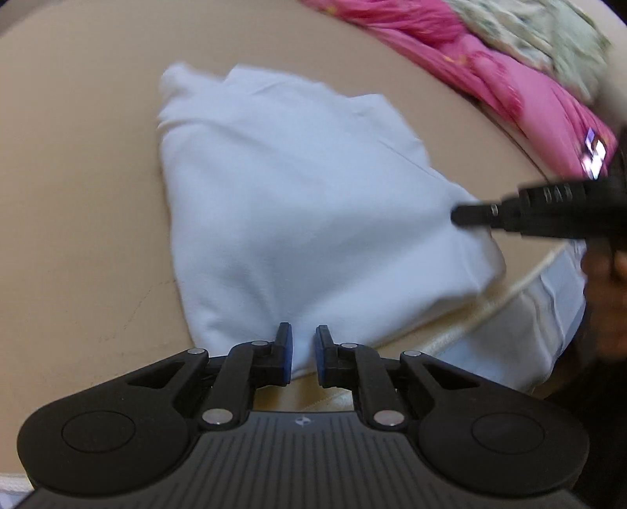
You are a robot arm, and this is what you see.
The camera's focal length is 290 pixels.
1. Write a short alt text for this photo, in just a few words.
White cloth lying between two black grippers
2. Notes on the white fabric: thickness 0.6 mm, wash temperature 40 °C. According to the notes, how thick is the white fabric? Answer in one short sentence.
The white fabric is 0.6 mm thick.
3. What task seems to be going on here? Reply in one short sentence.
Grippers seem to be folding or arranging a white cloth on a padded surface.
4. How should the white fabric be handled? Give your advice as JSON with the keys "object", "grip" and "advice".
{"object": "white fabric", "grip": "gentle pinch at an edge", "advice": "Lift it slowly and lay it flat to avoid creases."}
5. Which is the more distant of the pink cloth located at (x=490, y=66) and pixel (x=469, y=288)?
pink cloth located at (x=490, y=66)
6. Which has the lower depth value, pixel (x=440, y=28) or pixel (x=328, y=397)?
pixel (x=328, y=397)
